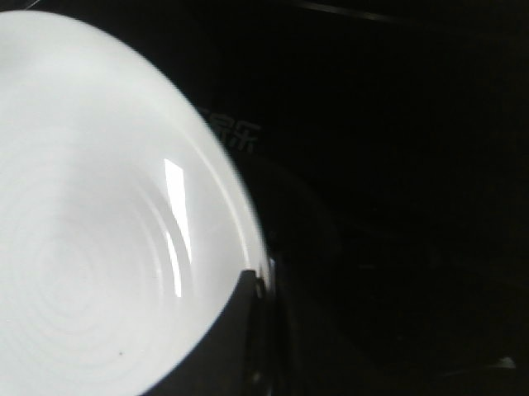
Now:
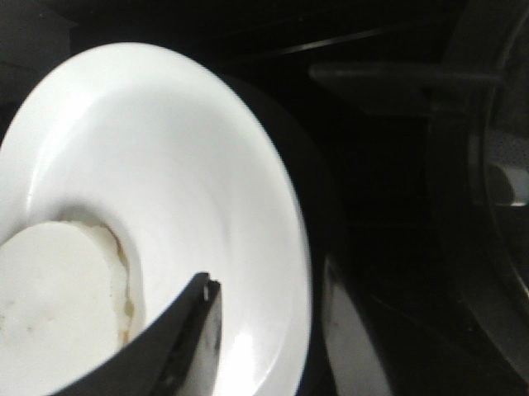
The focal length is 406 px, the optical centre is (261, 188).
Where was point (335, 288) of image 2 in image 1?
on the gripper
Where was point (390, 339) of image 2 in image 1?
on the gripper
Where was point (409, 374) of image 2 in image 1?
on the gripper
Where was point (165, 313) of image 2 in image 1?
on the gripper
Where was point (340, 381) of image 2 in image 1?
on the gripper
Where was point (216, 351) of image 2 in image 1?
on the gripper
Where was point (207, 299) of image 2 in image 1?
on the gripper
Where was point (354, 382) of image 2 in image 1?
on the gripper
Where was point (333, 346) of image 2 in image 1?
on the gripper
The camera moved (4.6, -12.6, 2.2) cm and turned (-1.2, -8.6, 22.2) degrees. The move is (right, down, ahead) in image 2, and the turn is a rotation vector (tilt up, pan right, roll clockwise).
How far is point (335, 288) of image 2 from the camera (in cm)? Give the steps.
Match in image 1: it moves with the camera, so can't triangulate
Depth ≈ 9.8 cm
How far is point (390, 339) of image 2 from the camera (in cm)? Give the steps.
Match in image 1: it moves with the camera, so can't triangulate
Depth ≈ 7.6 cm
